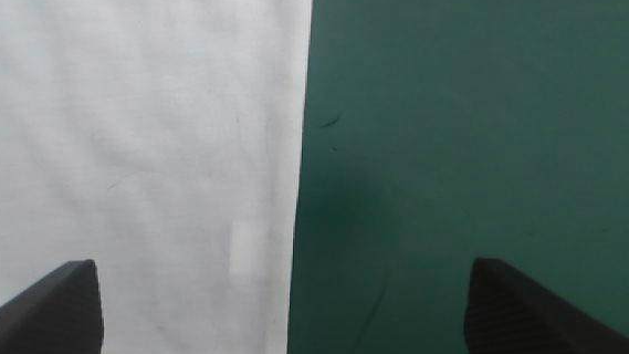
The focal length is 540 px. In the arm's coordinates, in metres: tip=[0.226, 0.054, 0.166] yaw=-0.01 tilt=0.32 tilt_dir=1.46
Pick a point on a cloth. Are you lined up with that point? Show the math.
Cloth: at (114, 59)
Where the gripper would land: (269, 229)
Gap right in the picture ~ -0.059 m
Gap up in the picture ~ 0.062 m
Picture right, in the arm's axes = (cos(yaw), sin(yaw)) = (cos(-0.01), sin(-0.01)) = (1.000, -0.010)
Picture up, in the arm's axes = (-sin(yaw), cos(yaw)) = (0.010, 1.000)
Move = gap right * picture right + gap up * picture up = -0.059 * (1.000, -0.010) + 0.062 * (0.010, 1.000) = (-0.058, 0.063) m
Goal = tip + move = (0.226, 0.054) + (-0.058, 0.063) = (0.168, 0.117) m
Length of the move = sqrt((-0.058)**2 + 0.063**2) = 0.086 m
Lined up (within 0.02 m)? 0.086 >= 0.02, so no
